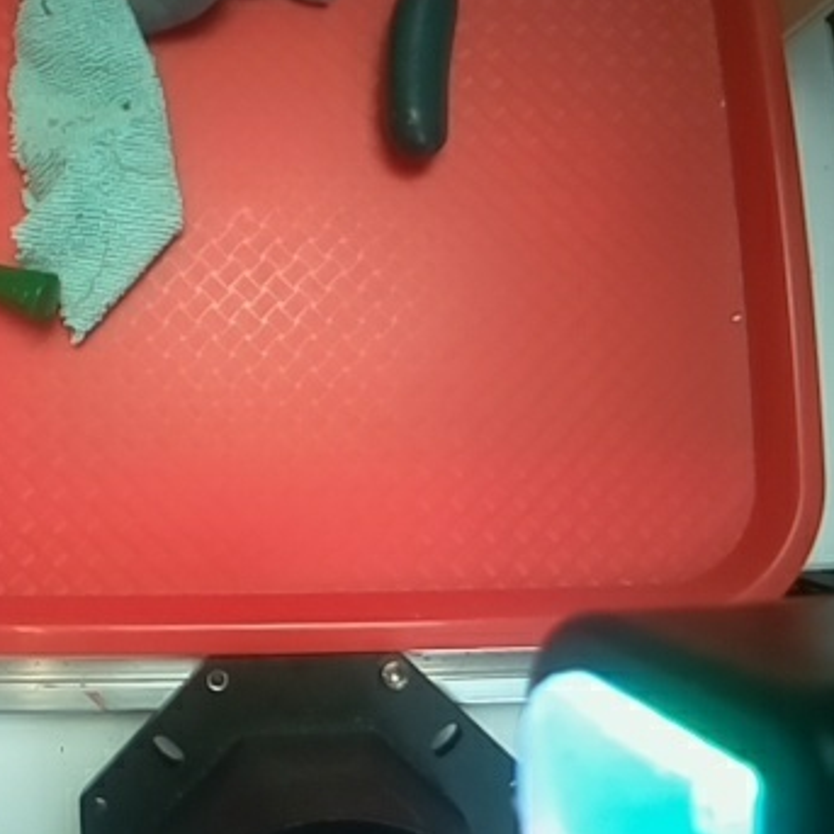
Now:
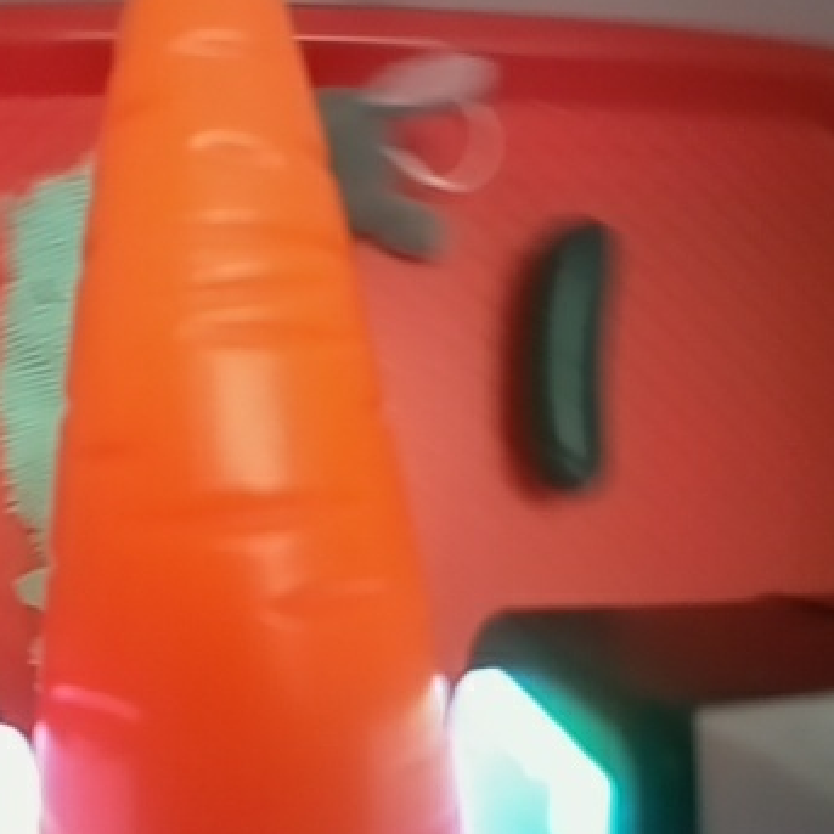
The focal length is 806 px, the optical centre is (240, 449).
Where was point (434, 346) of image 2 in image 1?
[327, 65]
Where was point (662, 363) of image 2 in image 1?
[503, 79]
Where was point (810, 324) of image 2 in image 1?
[625, 54]
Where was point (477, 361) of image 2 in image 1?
[360, 75]
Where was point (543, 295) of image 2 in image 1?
[399, 14]
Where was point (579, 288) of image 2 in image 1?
[425, 8]
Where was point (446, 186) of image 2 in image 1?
out of view
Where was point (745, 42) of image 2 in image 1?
out of view
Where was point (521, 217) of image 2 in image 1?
out of view
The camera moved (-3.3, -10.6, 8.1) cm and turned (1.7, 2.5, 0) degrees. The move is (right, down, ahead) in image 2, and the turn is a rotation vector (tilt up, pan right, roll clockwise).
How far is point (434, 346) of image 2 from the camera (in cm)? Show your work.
Same point in image 1: (327, 65)
Lens distortion: small
Without the rotation = (327, 65) rotated by (-1.7, -2.5, 0) degrees = (291, 95)
Disparity in y = 95 − 346 = -251 px
Pixels from centre = 95 − 449 = -354 px
Depth = (focal length × move down − pixels from centre × move ahead) ÷ disparity = (806 × (-10.6) − (-354) × 8.1) ÷ (-251) = (-8543.6 − (-2867.4)) ÷ (-251) = -5676.2 ÷ (-251) = 22.6 cm
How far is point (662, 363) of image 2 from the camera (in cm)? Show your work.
Same point in image 1: (503, 79)
Lens distortion: too large to triangulate
Depth ≈ 22.2 cm
